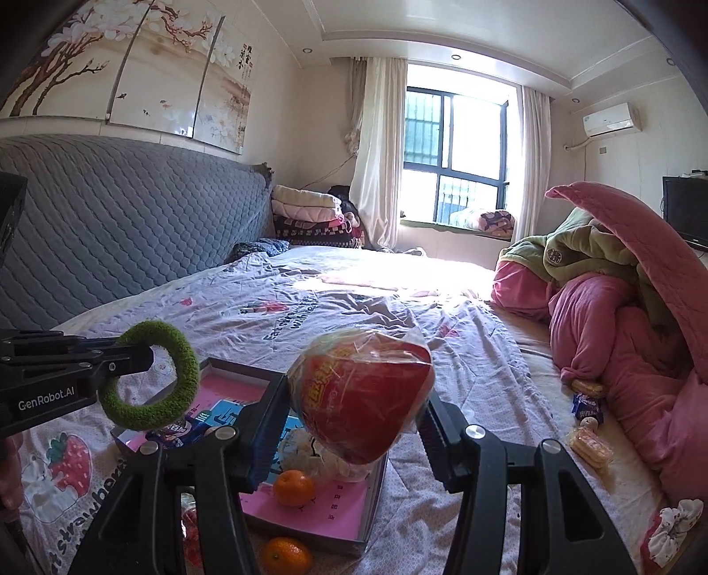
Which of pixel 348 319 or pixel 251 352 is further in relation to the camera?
pixel 348 319

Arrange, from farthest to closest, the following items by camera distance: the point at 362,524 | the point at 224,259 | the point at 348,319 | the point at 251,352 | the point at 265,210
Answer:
1. the point at 265,210
2. the point at 224,259
3. the point at 348,319
4. the point at 251,352
5. the point at 362,524

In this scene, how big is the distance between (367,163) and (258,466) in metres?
2.79

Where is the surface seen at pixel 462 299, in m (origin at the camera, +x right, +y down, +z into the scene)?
(0.358, -0.033, 0.829)

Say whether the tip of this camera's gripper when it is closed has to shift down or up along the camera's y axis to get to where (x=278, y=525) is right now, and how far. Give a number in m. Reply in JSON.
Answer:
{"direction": "down", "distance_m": 0.133}

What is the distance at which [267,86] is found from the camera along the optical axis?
1698 millimetres

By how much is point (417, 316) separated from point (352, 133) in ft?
8.35

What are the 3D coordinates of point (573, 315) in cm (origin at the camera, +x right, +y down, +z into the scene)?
(49.7, 1.2, 46.0)

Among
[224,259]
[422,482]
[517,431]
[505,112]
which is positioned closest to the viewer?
[422,482]

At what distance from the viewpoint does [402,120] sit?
226.3 centimetres

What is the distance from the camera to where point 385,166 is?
7.977ft

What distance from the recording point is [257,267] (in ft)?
3.47

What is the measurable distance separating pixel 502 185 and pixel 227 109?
3308 mm

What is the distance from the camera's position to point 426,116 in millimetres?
2867

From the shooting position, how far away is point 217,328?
55.3 cm

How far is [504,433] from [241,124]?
7.271 feet

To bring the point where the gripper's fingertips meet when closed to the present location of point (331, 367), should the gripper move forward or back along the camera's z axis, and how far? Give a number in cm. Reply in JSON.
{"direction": "back", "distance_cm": 3.6}

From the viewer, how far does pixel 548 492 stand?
0.144ft

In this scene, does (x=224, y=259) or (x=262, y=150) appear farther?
(x=262, y=150)

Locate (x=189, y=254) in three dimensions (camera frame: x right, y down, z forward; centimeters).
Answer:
(-70.7, -24.0, 102.2)

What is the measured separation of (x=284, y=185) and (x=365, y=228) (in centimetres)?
94.3

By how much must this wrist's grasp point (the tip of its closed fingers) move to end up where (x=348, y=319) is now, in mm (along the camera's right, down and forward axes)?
(-8, -13, 533)

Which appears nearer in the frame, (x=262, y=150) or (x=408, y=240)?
(x=262, y=150)

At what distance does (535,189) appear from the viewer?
2229mm

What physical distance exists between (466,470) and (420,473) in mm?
237

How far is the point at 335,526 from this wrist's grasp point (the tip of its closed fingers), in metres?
0.17

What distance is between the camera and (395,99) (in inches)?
85.55
